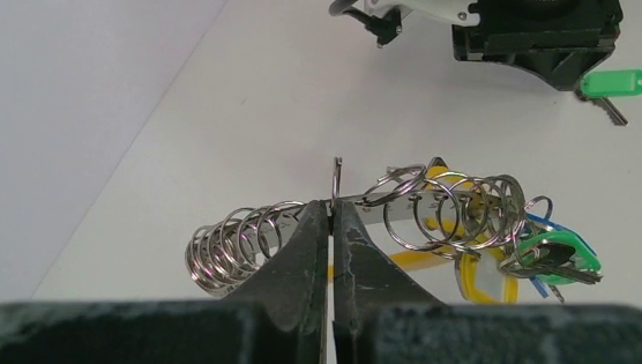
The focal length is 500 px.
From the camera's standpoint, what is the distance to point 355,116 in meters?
0.51

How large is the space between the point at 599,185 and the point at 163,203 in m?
0.50

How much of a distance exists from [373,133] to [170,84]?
1.288ft

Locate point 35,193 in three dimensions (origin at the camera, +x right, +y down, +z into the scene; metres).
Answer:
(-0.389, 0.015, 0.690)

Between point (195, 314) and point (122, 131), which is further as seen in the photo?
point (122, 131)

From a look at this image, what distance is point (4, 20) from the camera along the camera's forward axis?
1.920 feet

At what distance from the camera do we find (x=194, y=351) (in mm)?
33

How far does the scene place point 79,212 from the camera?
0.74m

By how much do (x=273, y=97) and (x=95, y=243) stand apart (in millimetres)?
330

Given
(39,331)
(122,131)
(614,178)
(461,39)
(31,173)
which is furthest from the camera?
(122,131)

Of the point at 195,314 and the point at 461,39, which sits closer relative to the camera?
the point at 195,314

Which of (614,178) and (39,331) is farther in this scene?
(614,178)

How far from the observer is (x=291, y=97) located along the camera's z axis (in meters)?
0.58

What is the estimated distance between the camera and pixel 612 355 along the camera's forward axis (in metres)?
0.03

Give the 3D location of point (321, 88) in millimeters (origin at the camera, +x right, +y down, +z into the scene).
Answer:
(1, -106, 559)

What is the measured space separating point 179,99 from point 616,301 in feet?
1.95

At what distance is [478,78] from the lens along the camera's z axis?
0.45 meters

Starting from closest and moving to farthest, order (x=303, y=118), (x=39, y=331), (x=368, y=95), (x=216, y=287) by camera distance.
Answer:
(x=39, y=331) → (x=216, y=287) → (x=368, y=95) → (x=303, y=118)

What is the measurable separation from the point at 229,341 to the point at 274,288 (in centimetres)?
5.3

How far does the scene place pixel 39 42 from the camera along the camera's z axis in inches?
24.38

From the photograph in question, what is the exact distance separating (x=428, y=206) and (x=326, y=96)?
1.335 ft

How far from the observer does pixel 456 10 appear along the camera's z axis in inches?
11.62

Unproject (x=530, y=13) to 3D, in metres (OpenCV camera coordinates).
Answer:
(0.124, -0.100, 0.284)
